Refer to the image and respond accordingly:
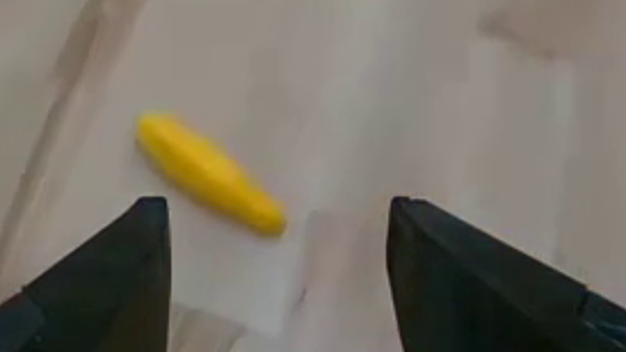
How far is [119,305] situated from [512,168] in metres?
0.237

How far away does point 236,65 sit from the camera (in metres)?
0.286

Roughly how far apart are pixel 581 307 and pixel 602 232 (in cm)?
22.4

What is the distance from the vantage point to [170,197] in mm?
265

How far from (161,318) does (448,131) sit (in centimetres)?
21.1

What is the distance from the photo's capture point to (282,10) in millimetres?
298

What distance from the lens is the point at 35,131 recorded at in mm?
264

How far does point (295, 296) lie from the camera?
0.261 metres

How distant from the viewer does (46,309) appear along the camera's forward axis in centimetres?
7.0

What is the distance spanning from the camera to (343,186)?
10.91 inches

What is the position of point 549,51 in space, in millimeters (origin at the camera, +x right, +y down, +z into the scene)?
(94, -51, 310)

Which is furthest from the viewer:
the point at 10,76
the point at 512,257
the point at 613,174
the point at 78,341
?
the point at 613,174

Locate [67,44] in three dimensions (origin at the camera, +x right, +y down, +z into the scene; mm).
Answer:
(-96, -51, 278)

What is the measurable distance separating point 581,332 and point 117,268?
4.6 centimetres

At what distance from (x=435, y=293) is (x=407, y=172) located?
7.60 inches

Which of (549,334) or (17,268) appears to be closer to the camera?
(549,334)

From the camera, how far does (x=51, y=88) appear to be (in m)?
0.271

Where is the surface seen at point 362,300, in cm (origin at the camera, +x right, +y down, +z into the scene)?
(1.6, 4.2, 26.4)

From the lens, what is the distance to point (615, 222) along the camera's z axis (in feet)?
0.948

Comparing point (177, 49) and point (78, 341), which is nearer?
point (78, 341)

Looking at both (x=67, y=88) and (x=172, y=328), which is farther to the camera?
(x=67, y=88)

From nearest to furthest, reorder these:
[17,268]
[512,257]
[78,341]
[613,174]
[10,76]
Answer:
[78,341], [512,257], [17,268], [10,76], [613,174]

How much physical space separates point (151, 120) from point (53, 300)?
7.57 inches
